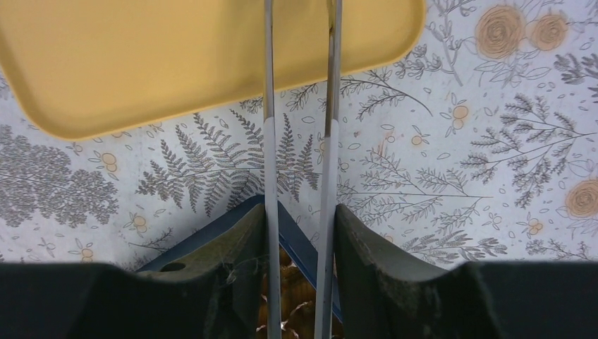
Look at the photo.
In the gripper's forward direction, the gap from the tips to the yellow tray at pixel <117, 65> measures 12.9 centimeters.
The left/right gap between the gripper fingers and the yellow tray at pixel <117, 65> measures 14.0 centimeters left.
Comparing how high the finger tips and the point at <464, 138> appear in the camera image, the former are lower.
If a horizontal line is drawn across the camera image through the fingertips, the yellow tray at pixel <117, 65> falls above it.
